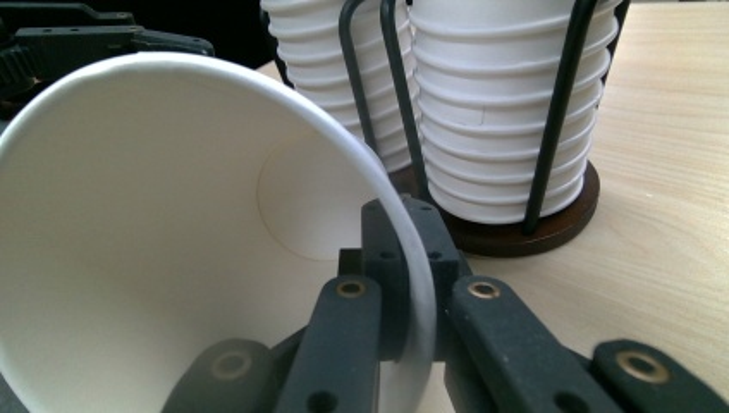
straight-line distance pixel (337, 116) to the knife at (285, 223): knife not found
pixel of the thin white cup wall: (422, 284)
